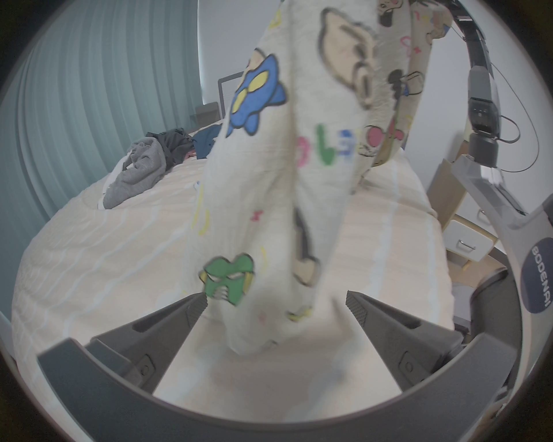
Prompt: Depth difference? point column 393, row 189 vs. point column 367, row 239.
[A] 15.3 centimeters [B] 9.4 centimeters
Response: [B] 9.4 centimeters

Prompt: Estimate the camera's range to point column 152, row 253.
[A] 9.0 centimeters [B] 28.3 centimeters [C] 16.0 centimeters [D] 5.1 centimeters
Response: [C] 16.0 centimeters

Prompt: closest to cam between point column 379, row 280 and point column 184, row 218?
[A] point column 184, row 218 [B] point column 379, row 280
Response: [B] point column 379, row 280

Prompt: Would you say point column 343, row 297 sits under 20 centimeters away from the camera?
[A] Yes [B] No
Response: [A] Yes

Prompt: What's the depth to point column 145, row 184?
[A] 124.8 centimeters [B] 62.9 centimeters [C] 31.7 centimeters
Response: [C] 31.7 centimeters

